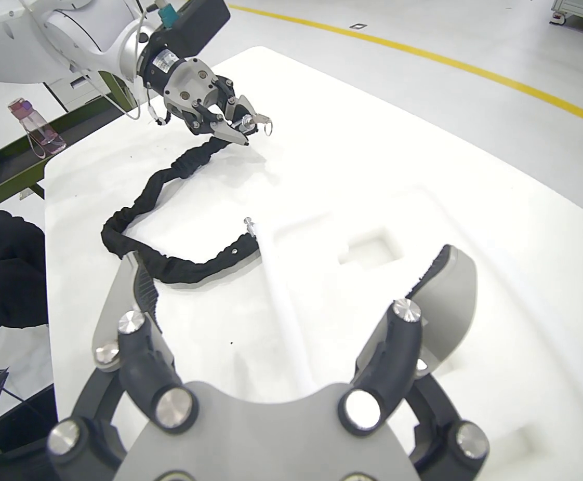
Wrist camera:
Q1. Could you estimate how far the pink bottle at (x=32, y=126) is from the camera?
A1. About 749 mm from the camera.

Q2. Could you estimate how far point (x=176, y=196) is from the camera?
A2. About 372 mm from the camera.

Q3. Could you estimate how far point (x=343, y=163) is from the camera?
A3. About 352 mm from the camera.

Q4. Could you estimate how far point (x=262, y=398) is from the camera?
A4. About 222 mm from the camera.

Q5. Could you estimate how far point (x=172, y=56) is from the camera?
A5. About 295 mm from the camera.

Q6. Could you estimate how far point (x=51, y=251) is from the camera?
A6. About 351 mm from the camera.

